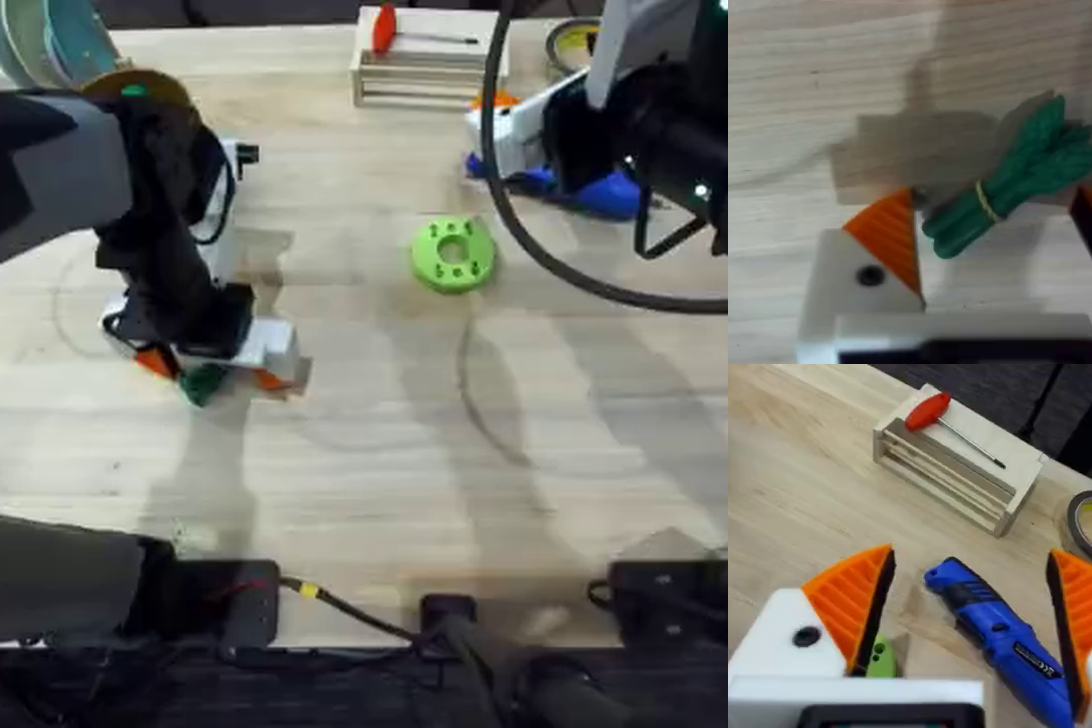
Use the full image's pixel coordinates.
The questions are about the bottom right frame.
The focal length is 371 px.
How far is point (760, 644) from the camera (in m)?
0.12
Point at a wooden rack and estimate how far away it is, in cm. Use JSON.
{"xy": [959, 460], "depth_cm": 42.6}
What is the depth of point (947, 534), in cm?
43.1
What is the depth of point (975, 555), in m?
0.42
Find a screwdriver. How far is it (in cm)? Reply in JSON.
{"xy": [1003, 636], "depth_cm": 34.4}
